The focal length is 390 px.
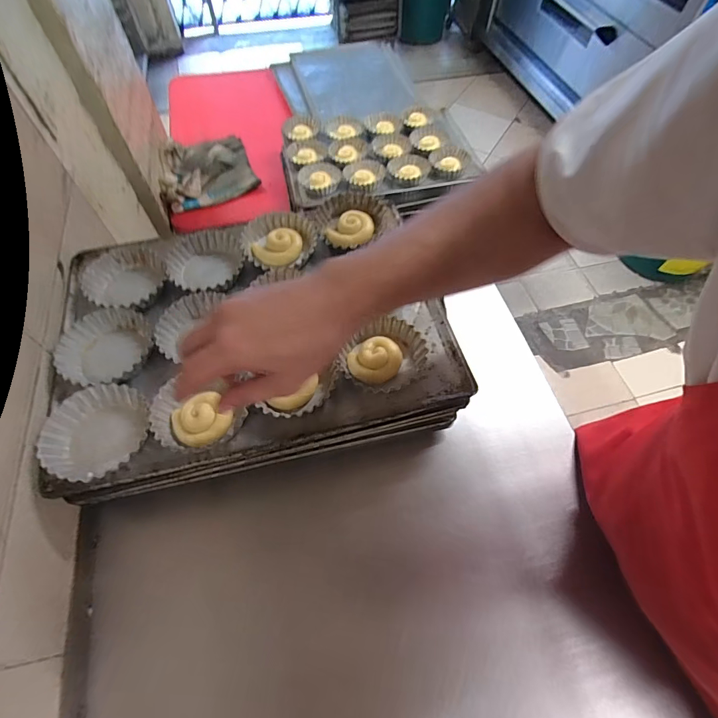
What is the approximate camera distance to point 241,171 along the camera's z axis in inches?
41.43

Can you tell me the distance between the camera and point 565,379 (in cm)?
152.1

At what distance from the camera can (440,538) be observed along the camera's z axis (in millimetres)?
456

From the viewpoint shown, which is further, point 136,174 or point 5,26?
point 136,174

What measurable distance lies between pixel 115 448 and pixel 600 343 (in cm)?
172.6

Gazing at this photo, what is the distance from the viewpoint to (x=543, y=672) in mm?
399

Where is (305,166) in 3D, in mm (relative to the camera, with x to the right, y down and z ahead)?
(-130, -467, 954)

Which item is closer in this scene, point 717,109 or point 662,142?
point 717,109

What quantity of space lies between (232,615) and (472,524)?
28.0 centimetres

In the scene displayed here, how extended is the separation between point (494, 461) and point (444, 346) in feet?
0.54

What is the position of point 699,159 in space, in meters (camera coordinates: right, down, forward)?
(0.174, -0.102, 0.200)

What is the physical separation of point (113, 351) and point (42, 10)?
556 mm

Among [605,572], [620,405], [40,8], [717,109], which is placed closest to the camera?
[717,109]

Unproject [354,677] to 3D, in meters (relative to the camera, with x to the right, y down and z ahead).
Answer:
(-0.004, 0.310, 0.381)

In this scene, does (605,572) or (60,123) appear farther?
(60,123)

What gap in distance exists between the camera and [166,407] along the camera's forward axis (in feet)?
1.37

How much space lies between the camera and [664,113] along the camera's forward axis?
8.06 inches

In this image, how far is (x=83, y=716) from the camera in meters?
0.37

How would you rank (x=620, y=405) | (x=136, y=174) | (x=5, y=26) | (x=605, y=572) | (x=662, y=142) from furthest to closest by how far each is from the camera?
1. (x=620, y=405)
2. (x=136, y=174)
3. (x=5, y=26)
4. (x=605, y=572)
5. (x=662, y=142)

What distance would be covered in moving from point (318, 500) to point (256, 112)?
1472 millimetres

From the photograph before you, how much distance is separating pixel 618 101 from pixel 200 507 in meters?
0.56

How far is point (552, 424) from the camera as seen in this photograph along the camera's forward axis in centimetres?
54.1

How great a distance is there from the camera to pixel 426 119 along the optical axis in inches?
41.64
